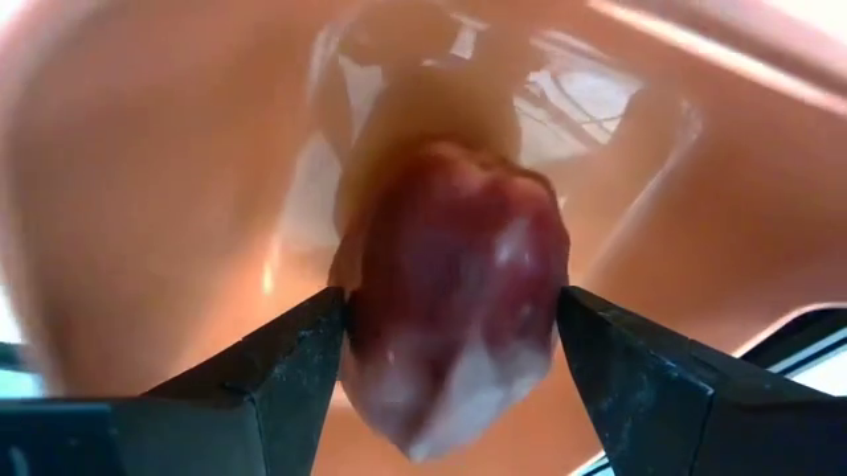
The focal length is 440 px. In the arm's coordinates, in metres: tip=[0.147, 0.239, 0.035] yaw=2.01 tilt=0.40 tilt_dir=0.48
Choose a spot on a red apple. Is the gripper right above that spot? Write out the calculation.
Red apple: pixel (457, 311)
Going straight down, the gripper lands at: (465, 313)
Offset right in the picture ~ -0.003 m
Offset up in the picture ~ 0.010 m
Picture right, in the arm's axes = (cos(yaw), sin(yaw)) = (cos(2.01), sin(2.01)) = (-0.425, 0.905)
Picture up, in the arm's axes = (-sin(yaw), cos(yaw)) = (-0.905, -0.425)
Move = offset right * picture right + offset up * picture up = -0.003 * (-0.425, 0.905) + 0.010 * (-0.905, -0.425) = (-0.008, -0.007) m
New position = tip + move = (0.147, 0.239) + (-0.008, -0.007) = (0.139, 0.232) m
Length of the move = sqrt((-0.008)**2 + (-0.007)**2) = 0.011 m
Lined up (within 0.02 m)? 0.011 < 0.02, so yes
